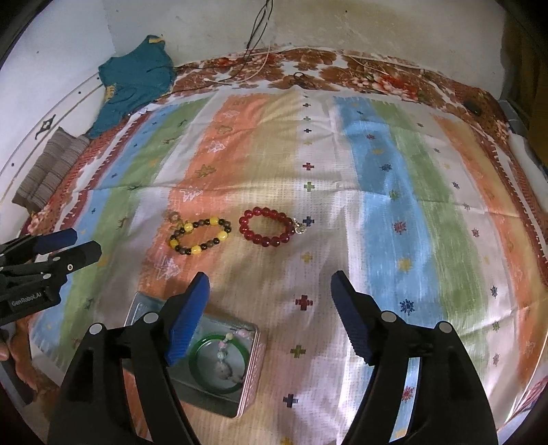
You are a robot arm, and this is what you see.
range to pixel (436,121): 0.445 m
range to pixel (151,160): 0.406 m
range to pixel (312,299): 0.229 m
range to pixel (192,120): 0.482 m
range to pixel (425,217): 0.274 m
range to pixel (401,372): 0.045 m
